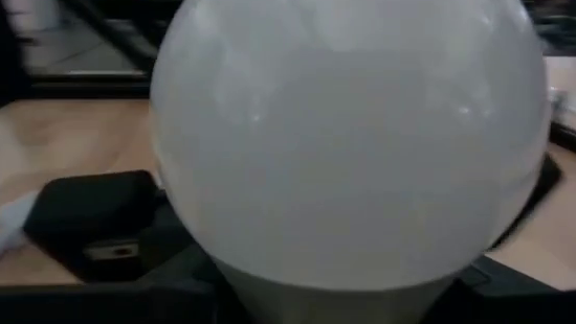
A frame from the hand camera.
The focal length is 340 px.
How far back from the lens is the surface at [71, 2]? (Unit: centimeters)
Roughly 49.6 cm

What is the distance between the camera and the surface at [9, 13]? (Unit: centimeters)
Roughly 45.2 cm

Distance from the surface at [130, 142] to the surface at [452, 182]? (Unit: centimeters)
Roughly 38.9 cm

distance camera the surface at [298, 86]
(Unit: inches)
Roughly 2.0 in

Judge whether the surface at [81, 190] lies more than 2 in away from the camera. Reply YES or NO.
YES

